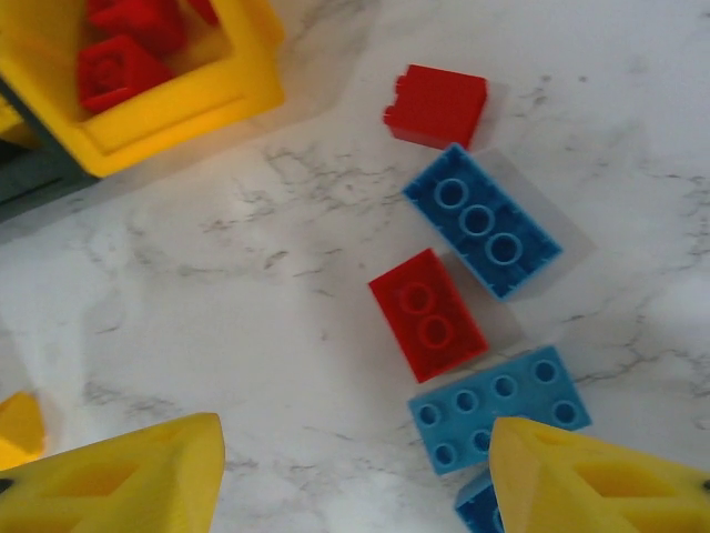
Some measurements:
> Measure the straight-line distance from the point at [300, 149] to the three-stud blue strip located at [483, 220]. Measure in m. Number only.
0.108
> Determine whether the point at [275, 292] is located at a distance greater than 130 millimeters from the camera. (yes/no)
Yes.
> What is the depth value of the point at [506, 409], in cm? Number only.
16.8
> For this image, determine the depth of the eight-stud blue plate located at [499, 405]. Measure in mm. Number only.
169
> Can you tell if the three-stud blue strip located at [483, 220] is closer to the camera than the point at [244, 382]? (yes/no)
Yes.
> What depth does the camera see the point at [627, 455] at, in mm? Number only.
71
